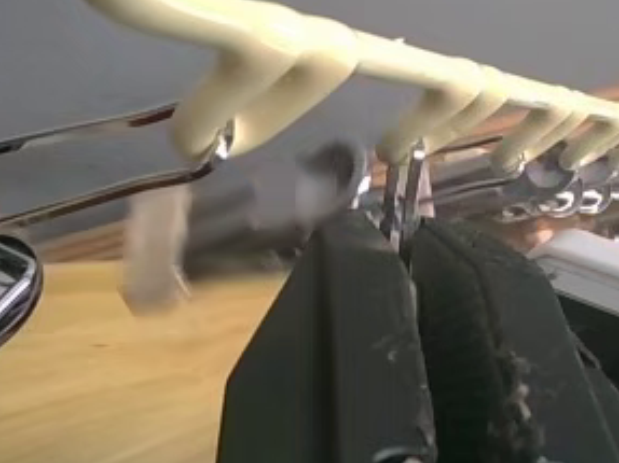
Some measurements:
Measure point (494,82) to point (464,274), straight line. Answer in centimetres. 5.9
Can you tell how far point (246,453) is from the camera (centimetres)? 6.5
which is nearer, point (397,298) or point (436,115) point (397,298)
